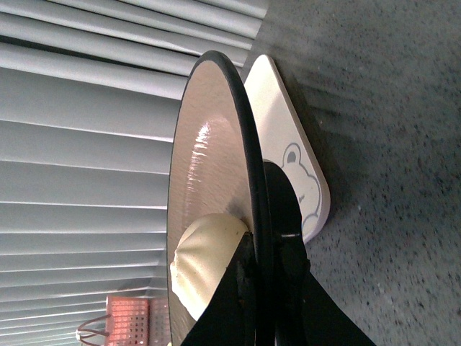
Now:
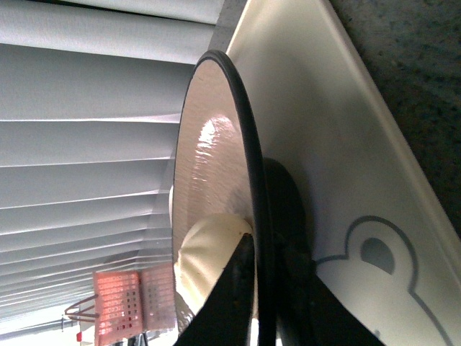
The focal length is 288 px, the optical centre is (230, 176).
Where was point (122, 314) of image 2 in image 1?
[129, 336]
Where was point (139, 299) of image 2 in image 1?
[146, 324]
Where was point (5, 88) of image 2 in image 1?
[114, 112]
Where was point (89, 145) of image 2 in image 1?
[146, 158]
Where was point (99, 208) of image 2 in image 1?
[134, 220]
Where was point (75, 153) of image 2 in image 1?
[136, 162]
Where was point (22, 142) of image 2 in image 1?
[105, 150]
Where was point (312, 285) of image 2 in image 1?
on the gripper
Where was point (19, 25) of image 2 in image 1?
[139, 77]
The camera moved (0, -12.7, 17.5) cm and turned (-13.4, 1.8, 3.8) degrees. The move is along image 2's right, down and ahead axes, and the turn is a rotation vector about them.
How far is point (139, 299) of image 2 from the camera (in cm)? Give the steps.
In image 1: (146, 324)
Lens distortion: small
Without the rotation = (146, 324) rotated by (13.4, -1.8, -3.8) degrees = (151, 253)
Disparity in y = 253 - 299 = -46 px
Pixels from centre = 253 - 176 = 77 px
Depth = (focal length × move down - pixels from centre × move ahead) / disparity = (288 × (-12.7) - 77 × 17.5) / (-46) = (-3657.6 - 1347.5) / (-46) = -5005.1 / (-46) = 108.8 cm
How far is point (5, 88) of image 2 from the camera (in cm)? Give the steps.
In image 1: (114, 112)
Lens distortion: small
Without the rotation = (114, 112) rotated by (13.4, -1.8, -3.8) degrees = (86, 44)
Disparity in x = 86 - 5 = 81 px
Pixels from centre = 86 - 230 = -144 px
Depth = (focal length × move right - pixels from centre × move ahead) / disparity = (288 × 0 - (-144) × 17.5) / 81 = (0 - (-2520)) / 81 = 2520 / 81 = 31.1 cm
